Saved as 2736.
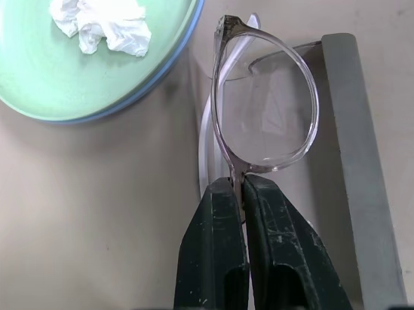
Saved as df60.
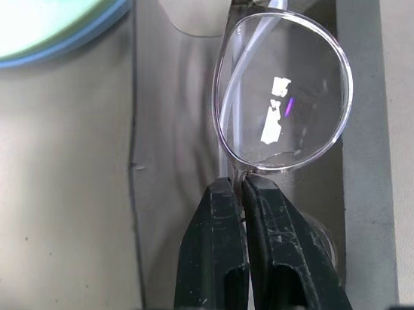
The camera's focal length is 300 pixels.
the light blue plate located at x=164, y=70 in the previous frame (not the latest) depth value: 18.3 centimeters.
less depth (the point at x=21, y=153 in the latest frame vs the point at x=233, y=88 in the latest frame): The point at x=233, y=88 in the latest frame.
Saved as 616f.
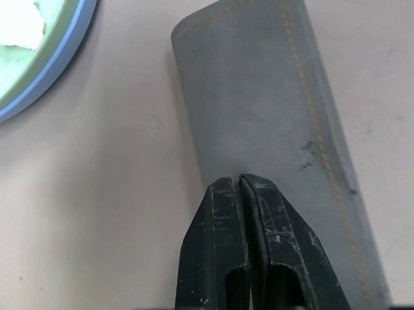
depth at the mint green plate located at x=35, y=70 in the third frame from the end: 23.3 centimeters.
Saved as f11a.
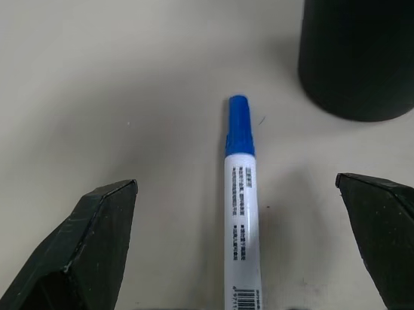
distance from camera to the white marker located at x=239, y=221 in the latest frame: 10.4 centimeters.
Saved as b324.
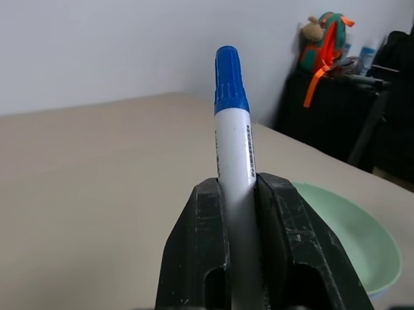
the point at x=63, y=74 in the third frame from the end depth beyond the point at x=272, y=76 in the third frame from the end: 6.1 centimeters.
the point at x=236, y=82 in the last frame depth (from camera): 11.5 centimeters.
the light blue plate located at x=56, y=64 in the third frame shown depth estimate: 15.0 centimeters.
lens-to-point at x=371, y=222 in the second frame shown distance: 12.2 centimeters.
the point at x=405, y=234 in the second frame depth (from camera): 13.8 centimeters.
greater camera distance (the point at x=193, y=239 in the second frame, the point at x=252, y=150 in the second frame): The point at x=252, y=150 in the second frame.
